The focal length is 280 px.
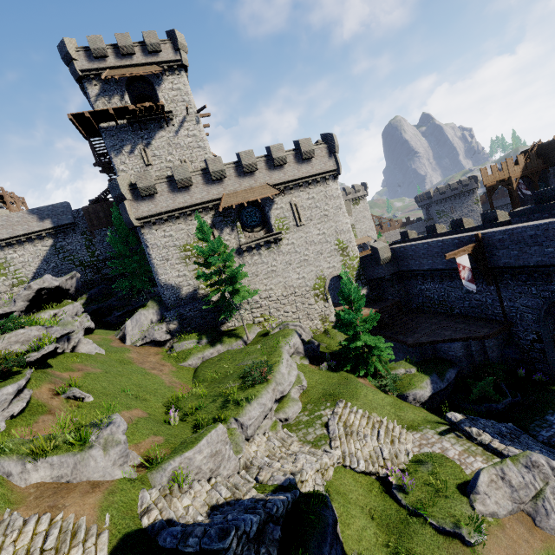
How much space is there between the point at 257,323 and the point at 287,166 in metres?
15.2

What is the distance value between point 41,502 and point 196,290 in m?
18.1

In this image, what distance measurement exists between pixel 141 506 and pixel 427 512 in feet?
32.7

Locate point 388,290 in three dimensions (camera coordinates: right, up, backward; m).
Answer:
(11.84, -1.43, -29.48)

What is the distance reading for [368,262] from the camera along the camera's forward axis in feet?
95.9

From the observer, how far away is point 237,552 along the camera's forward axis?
6086mm

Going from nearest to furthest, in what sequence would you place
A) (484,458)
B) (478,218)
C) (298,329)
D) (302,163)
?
1. (484,458)
2. (298,329)
3. (302,163)
4. (478,218)

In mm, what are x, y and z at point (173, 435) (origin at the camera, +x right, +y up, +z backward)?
(-4391, -6706, -11758)

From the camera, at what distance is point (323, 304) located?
2789 centimetres

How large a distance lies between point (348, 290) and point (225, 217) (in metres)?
12.9

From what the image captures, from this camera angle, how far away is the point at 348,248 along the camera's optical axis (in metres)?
28.9

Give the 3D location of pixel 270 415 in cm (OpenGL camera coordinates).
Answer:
(-36, -766, -1536)

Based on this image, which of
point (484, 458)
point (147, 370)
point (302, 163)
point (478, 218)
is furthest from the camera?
point (478, 218)

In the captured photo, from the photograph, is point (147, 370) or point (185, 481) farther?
point (147, 370)

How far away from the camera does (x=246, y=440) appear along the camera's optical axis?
1303 centimetres

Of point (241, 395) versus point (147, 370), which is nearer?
point (241, 395)

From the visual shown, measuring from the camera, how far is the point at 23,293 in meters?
21.4

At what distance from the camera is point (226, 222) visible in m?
25.4

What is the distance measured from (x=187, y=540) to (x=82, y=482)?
3977mm

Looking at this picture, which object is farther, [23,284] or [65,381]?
[23,284]

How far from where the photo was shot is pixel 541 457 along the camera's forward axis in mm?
10844

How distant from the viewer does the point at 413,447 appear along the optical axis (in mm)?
13852

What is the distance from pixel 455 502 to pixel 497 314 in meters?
15.9
